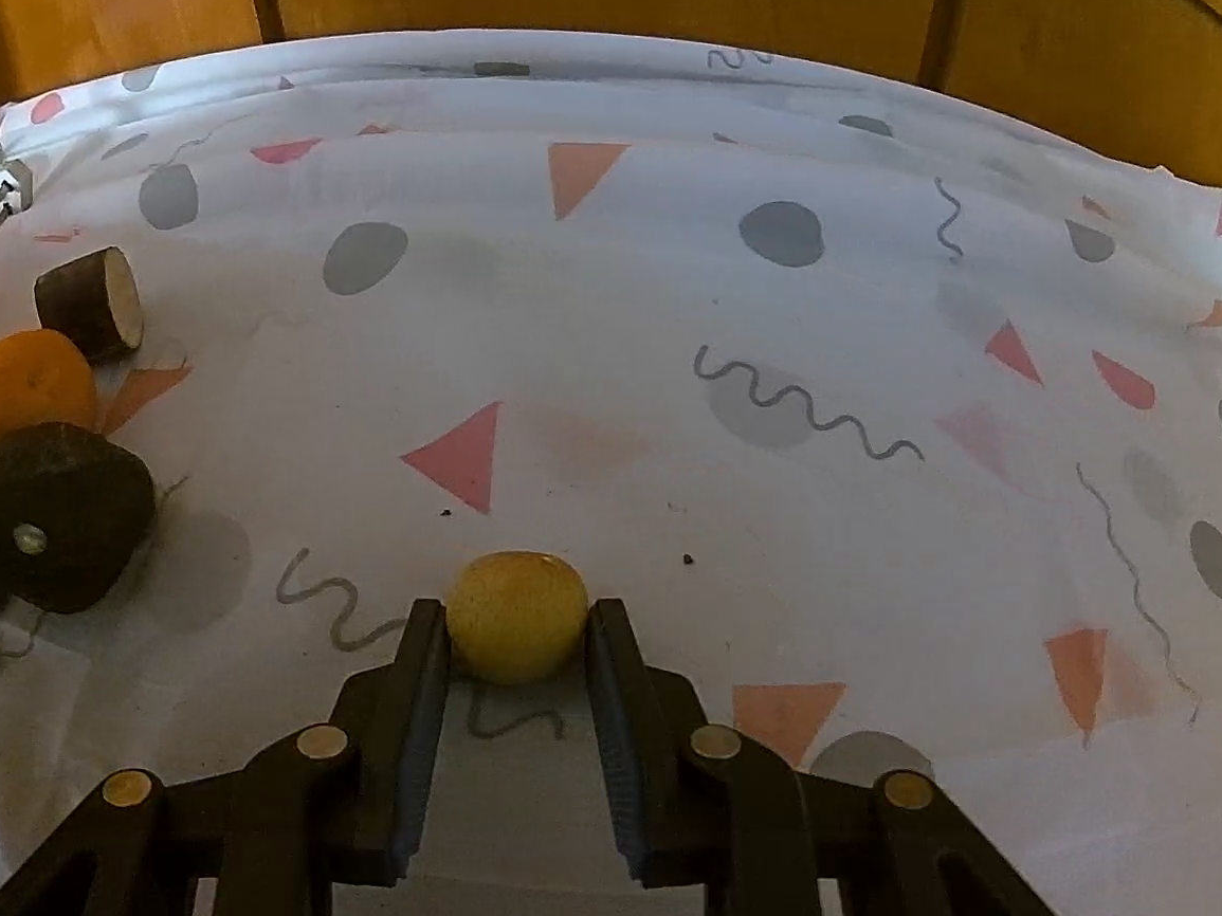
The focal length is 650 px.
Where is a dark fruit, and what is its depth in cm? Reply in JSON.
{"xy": [71, 516], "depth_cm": 12.0}
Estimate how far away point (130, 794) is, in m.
0.06
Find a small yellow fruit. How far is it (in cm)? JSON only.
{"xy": [517, 629], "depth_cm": 10.8}
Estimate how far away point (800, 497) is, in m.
0.14
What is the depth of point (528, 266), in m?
0.19
